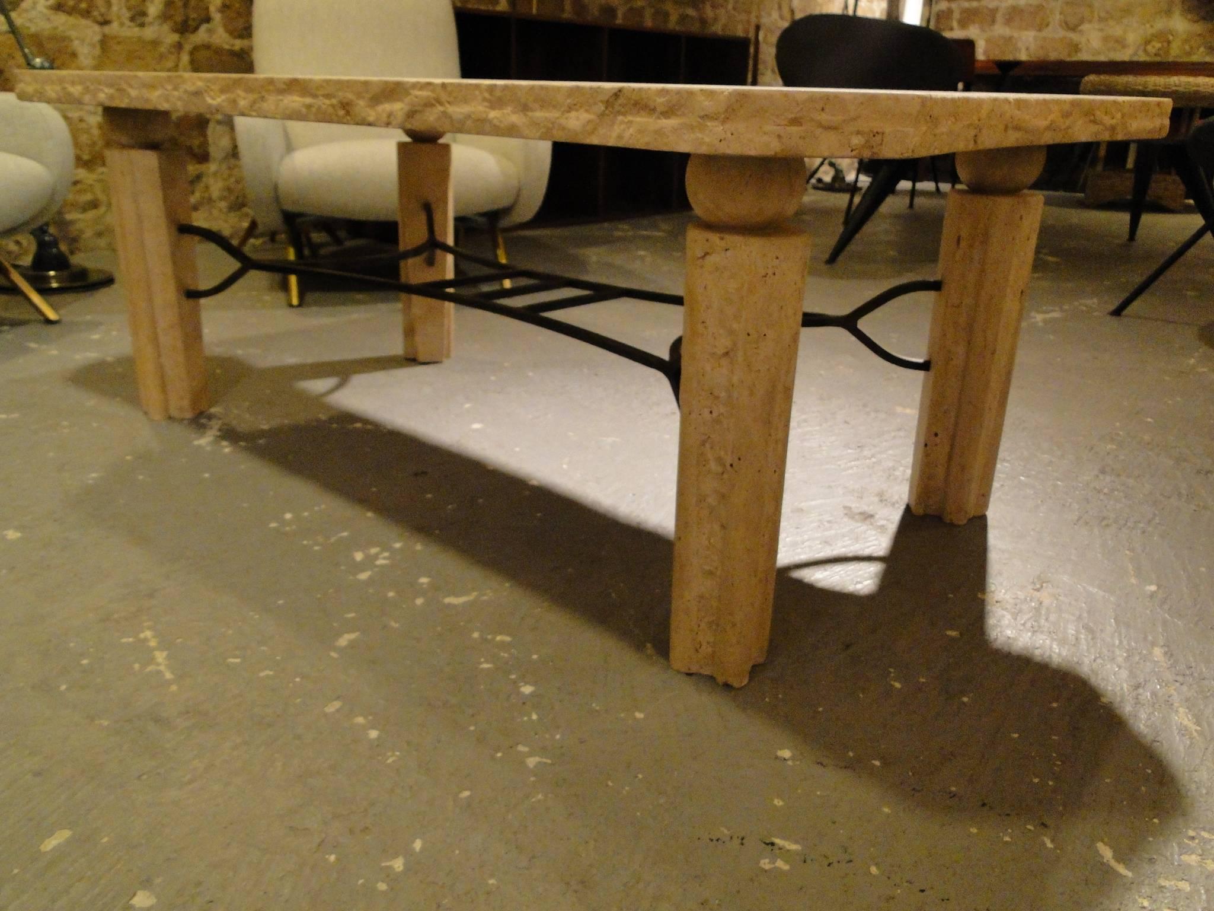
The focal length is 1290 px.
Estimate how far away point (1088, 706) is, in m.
1.265
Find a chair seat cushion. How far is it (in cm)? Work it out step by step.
Location: (377, 180)
Endpoints: (278, 180), (516, 180)
Size in the image = 516 - 278 = 238 px
Physical size ≈ 45.4 cm
Depth = focal length · physical size / size in the image = 1290 · 45.4 / 238 = 246.1 cm
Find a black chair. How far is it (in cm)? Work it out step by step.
Location: (868, 69)
Endpoints: (858, 18), (878, 208)
Size in the image = √((878 - 858)² + (208 - 18)²) = 191 px
Physical size ≈ 42.4 cm
Depth = focal length · physical size / size in the image = 1290 · 42.4 / 191 = 286.4 cm
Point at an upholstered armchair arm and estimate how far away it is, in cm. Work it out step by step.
Location: (262, 166)
Endpoints: (258, 118), (268, 230)
Size in the image = √((268 - 258)² + (230 - 118)²) = 112 px
Physical size ≈ 21.1 cm
Depth = focal length · physical size / size in the image = 1290 · 21.1 / 112 = 243.0 cm
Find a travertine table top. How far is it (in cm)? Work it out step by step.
Location: (634, 113)
Endpoints: (22, 88), (1160, 130)
Size in the image = √((1160 - 22)² + (130 - 88)²) = 1139 px
Physical size ≈ 103.6 cm
Depth = focal length · physical size / size in the image = 1290 · 103.6 / 1139 = 117.3 cm
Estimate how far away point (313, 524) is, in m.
1.531
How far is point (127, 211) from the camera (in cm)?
172.3
